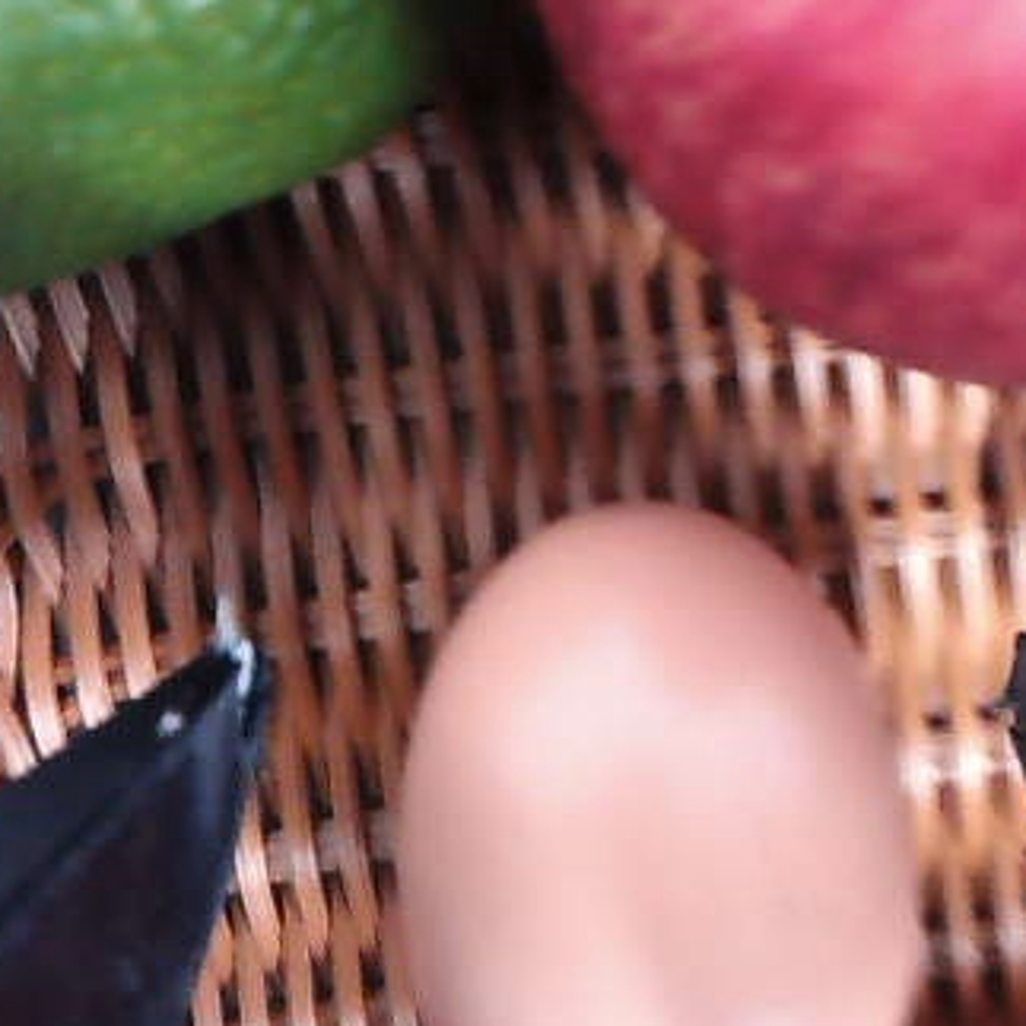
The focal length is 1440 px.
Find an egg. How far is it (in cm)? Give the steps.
Pixel: (659, 852)
Edge pixels: (398, 798), (903, 798)
Span in pixels = 903 - 398 = 505 px
Physical span: about 4.2 cm
Depth = focal length * physical span / span in pixels = 1440 * 4.2 / 505 = 12.0 cm
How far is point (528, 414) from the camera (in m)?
0.14
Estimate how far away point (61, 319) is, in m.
0.14
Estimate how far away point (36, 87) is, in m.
0.09
